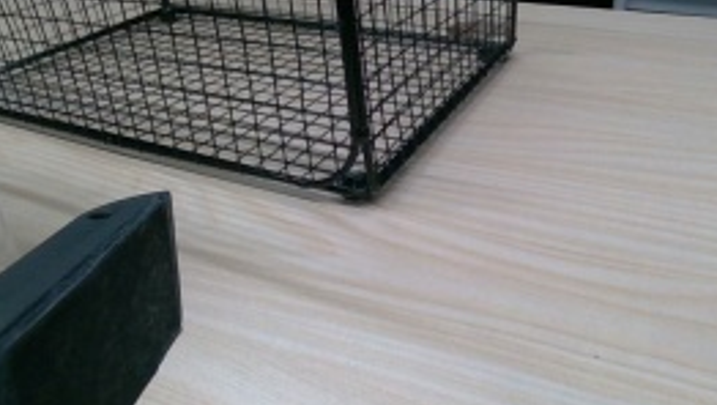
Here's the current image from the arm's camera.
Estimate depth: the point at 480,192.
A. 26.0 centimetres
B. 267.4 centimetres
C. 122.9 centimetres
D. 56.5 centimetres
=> A. 26.0 centimetres
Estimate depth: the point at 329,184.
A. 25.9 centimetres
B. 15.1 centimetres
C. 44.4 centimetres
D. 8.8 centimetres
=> A. 25.9 centimetres
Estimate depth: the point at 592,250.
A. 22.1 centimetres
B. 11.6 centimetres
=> A. 22.1 centimetres
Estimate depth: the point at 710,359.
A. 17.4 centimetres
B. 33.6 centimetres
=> A. 17.4 centimetres
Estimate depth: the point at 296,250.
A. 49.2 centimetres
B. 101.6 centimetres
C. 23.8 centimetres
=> C. 23.8 centimetres
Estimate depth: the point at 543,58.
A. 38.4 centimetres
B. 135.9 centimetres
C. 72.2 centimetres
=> A. 38.4 centimetres
